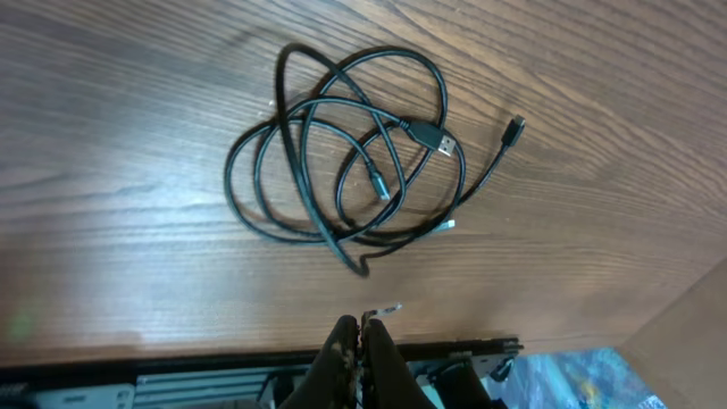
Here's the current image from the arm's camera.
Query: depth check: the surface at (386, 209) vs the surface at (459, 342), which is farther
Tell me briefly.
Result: The surface at (459, 342).
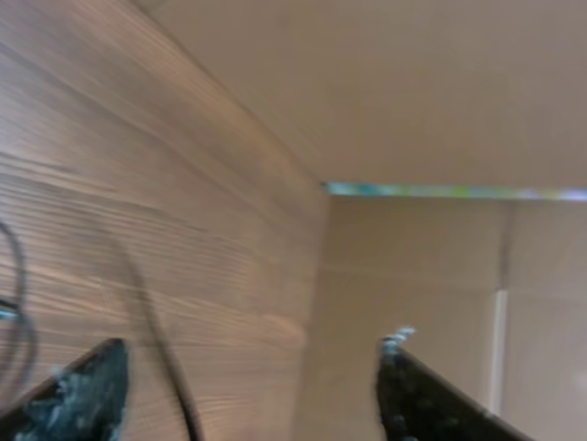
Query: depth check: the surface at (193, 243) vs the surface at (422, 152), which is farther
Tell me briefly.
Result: The surface at (422, 152).
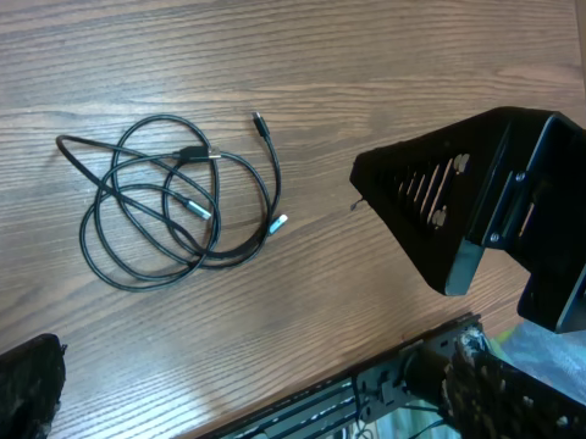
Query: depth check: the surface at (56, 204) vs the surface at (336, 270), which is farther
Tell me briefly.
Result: The surface at (336, 270).
